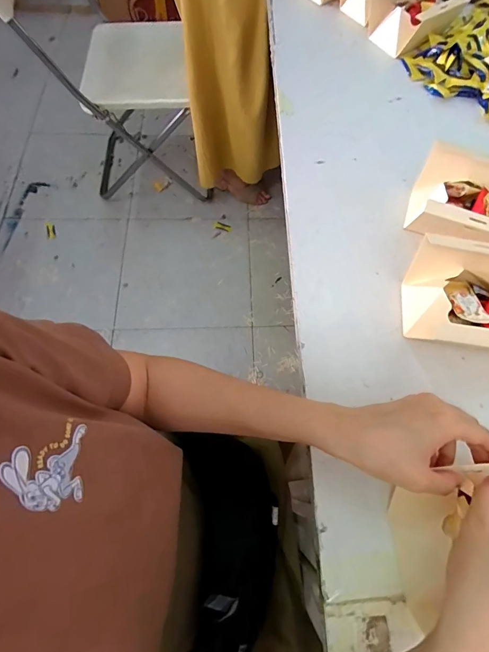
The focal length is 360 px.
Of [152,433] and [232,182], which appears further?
[232,182]

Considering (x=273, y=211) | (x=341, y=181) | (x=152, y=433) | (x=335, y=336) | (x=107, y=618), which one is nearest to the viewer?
(x=107, y=618)

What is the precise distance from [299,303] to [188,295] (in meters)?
0.886

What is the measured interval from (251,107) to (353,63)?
479 millimetres

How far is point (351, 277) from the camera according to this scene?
0.460m

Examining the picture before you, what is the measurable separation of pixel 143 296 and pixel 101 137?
0.701 metres

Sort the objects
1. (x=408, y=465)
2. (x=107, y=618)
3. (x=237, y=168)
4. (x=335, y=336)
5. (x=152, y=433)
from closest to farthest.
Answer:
(x=107, y=618) → (x=408, y=465) → (x=152, y=433) → (x=335, y=336) → (x=237, y=168)

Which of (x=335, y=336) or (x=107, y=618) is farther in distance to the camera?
(x=335, y=336)

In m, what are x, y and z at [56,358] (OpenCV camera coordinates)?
(-0.140, 0.024, 0.281)

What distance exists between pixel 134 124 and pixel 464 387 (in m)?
1.590

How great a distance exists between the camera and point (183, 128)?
140.3cm

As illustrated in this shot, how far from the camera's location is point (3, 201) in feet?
4.434

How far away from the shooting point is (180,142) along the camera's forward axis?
1458 millimetres

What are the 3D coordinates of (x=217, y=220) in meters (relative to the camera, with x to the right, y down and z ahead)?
(-0.095, -0.394, 1.342)

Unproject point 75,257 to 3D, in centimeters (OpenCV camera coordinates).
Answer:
(-58.6, -24.3, 129.7)

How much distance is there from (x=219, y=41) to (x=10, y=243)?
3.060 feet

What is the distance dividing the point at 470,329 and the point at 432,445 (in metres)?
0.135

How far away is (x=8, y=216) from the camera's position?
1.315 meters

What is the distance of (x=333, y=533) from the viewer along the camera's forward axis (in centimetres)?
34.5

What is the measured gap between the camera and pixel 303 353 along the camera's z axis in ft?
1.368

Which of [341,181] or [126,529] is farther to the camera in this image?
[341,181]

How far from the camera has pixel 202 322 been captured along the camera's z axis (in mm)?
1206

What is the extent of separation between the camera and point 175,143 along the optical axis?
1457 mm
